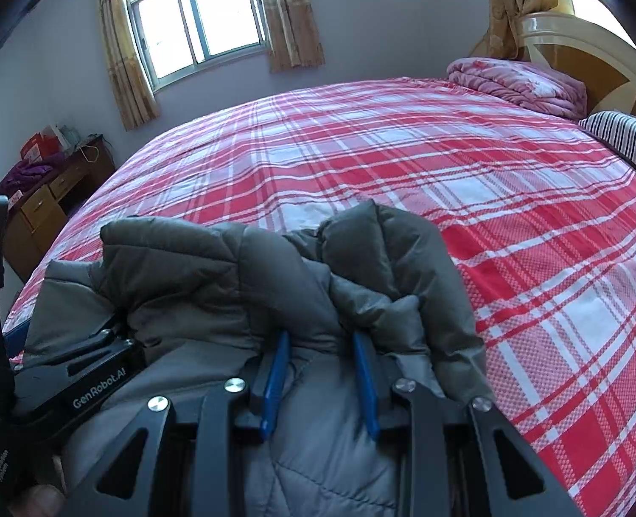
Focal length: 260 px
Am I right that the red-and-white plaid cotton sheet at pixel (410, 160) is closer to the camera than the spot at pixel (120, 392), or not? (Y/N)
N
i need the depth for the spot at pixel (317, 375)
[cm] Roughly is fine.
10 centimetres
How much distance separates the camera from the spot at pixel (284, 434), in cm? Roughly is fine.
8 centimetres
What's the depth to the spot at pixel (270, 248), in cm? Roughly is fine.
11 centimetres
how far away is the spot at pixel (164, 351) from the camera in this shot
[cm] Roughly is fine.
10 centimetres
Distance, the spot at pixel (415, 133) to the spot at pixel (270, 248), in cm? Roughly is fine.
34 centimetres
